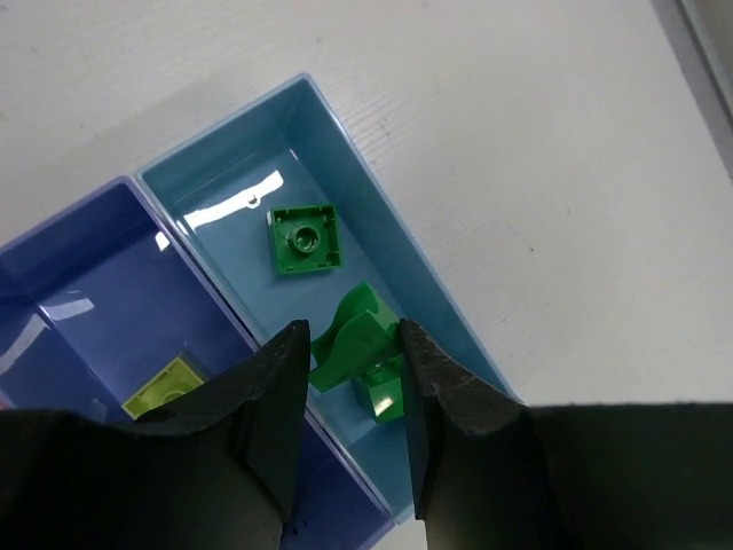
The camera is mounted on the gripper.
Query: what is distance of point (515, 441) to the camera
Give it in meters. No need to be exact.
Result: about 0.04m
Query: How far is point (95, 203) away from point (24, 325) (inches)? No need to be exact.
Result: about 3in
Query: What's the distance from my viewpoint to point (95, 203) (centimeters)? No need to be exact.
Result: about 15cm
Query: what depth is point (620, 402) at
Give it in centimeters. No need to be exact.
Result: about 31cm
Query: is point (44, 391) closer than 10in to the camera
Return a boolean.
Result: true
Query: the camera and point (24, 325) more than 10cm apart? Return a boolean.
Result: true
